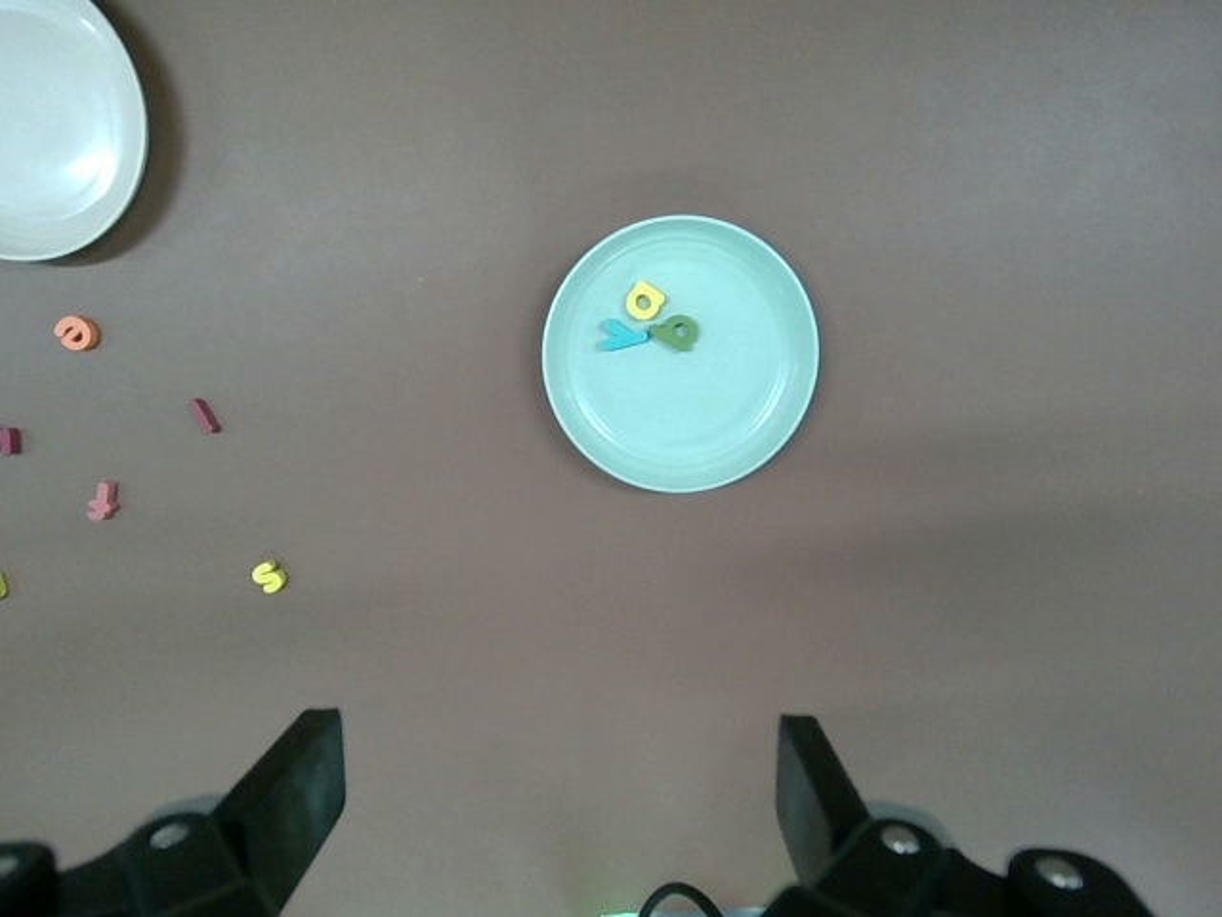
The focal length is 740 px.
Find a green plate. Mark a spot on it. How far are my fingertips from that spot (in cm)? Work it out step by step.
Where the fingertips would meet: at (567, 730), depth: about 16.4 cm
Green plate: at (707, 411), depth: about 56.3 cm
Ahead = object depth - fingertip depth = 56.3 - 16.4 = 39.9 cm
Right of the fingertips: about 8.0 cm
Down from the fingertips: about -9.8 cm
Straight-line distance = sqrt(ahead^2 + right^2 + down^2) = sqrt(39.9^2 + 8.0^2 + (-9.8)^2) = 41.9 cm
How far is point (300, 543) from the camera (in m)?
0.60
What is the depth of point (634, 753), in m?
0.63
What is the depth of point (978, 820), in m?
0.64
